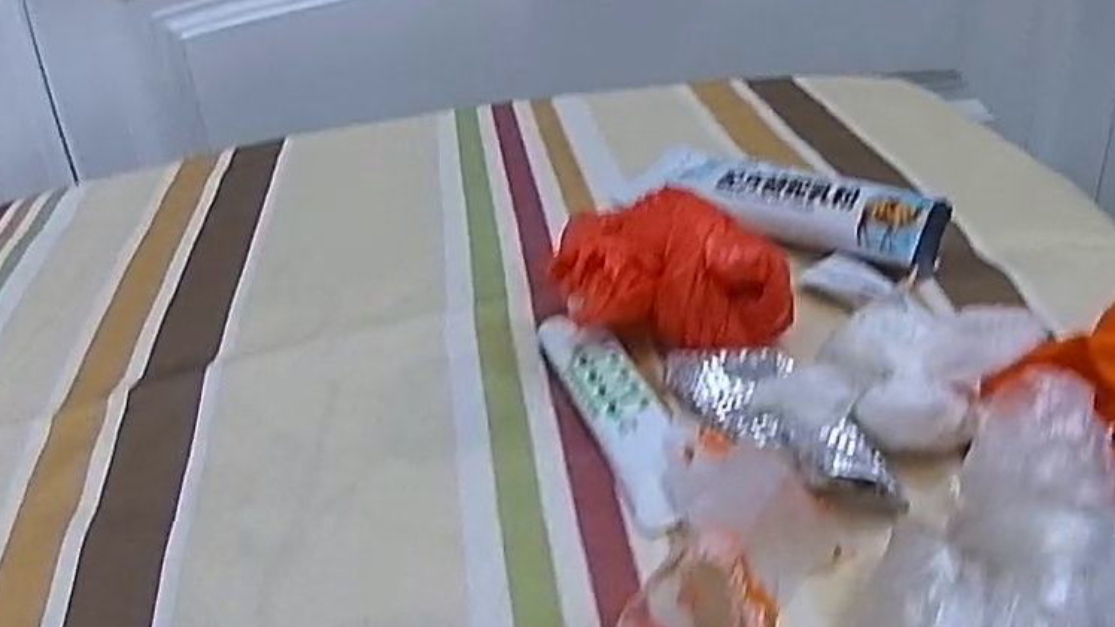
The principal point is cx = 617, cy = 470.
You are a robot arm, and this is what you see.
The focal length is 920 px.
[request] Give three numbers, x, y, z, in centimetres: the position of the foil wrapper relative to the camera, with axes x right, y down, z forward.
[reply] (2.9, -1.2, 25.2)
